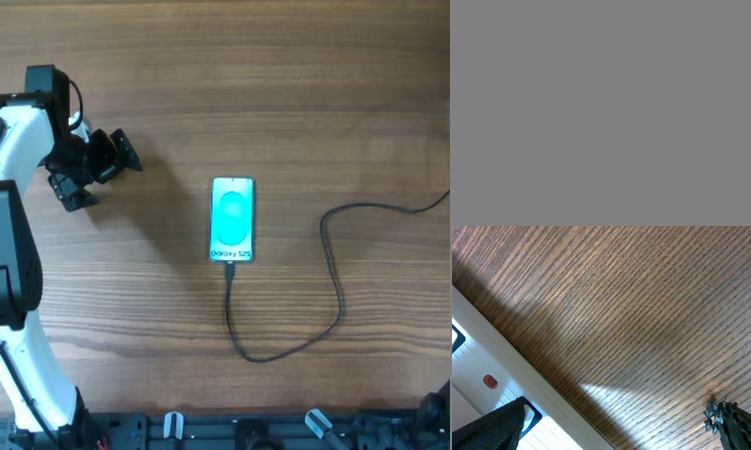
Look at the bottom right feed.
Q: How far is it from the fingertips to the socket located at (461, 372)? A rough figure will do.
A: Measured at the fingertips, my distance to the socket located at (461, 372) is 8 cm.
